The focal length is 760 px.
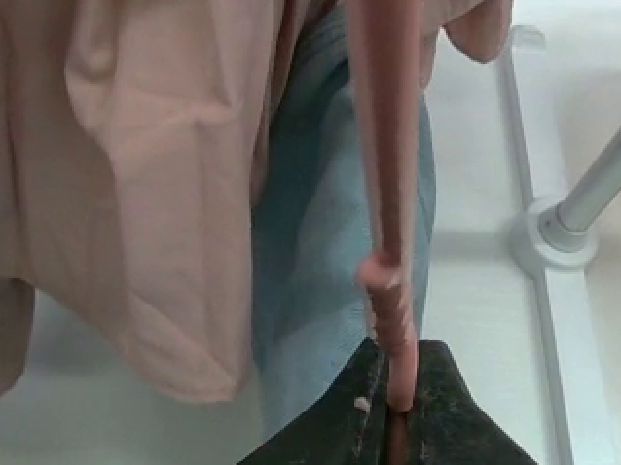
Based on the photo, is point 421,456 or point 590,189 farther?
point 590,189

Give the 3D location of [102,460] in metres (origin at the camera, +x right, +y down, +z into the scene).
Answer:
(-0.110, 0.122, 0.424)

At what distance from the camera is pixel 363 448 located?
91 mm

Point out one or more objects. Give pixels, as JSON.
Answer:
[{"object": "blue skirt", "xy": [326, 222]}, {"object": "pink wire hanger", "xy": [388, 84]}]

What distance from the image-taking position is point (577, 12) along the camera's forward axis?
64.1 centimetres

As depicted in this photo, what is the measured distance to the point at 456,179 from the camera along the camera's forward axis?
1.777ft

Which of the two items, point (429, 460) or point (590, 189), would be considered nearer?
point (429, 460)

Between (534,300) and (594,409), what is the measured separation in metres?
0.086

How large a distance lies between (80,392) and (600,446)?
0.304 metres

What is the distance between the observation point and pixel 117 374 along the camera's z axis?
44.8cm

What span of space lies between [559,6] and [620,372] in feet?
1.080

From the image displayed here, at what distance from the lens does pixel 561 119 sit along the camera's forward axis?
580 millimetres

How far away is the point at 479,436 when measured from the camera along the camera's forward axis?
0.091 meters

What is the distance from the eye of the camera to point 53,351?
17.69 inches

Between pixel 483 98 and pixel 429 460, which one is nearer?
pixel 429 460

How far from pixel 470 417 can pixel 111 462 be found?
1.193 ft

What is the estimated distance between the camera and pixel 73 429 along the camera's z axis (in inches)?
16.95

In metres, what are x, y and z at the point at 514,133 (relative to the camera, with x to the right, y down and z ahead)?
(0.155, -0.076, 0.566)
